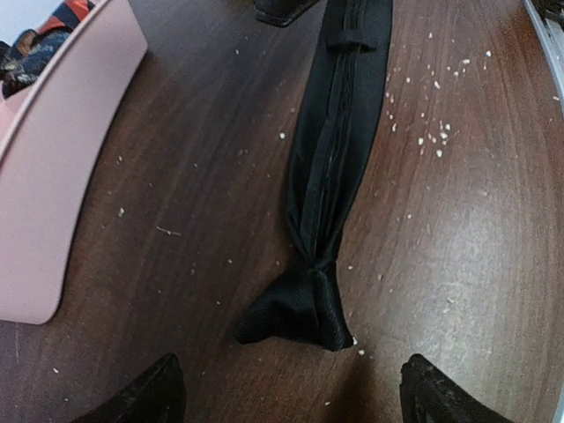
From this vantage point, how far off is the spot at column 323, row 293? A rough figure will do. 11 cm.
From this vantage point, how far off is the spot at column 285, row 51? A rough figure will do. 21 cm.
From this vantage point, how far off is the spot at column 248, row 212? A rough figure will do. 16 cm.
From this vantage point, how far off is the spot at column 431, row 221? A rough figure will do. 14 cm.
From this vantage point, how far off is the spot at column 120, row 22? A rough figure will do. 19 cm.
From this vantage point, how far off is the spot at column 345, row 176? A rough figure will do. 15 cm.
